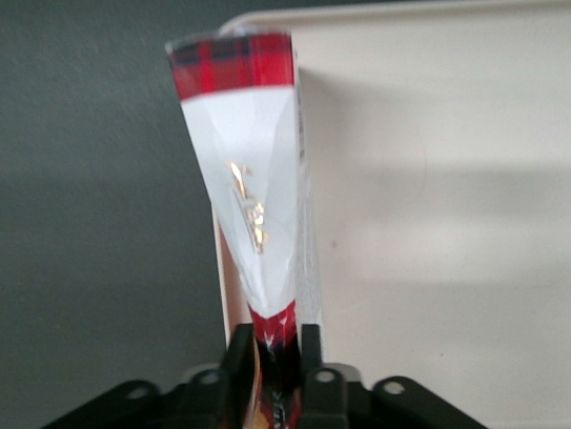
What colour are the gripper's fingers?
The gripper's fingers are black.
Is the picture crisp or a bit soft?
A bit soft and slightly blurry.
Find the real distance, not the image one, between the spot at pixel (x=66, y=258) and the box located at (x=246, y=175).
18 cm.
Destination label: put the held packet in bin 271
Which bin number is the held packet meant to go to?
Bin 271.
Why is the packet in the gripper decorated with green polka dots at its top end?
It isn't; the top end has a red and dark plaid pattern.
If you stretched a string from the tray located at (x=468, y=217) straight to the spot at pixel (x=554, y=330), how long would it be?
9 cm.
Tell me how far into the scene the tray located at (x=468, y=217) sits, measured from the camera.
22 cm.
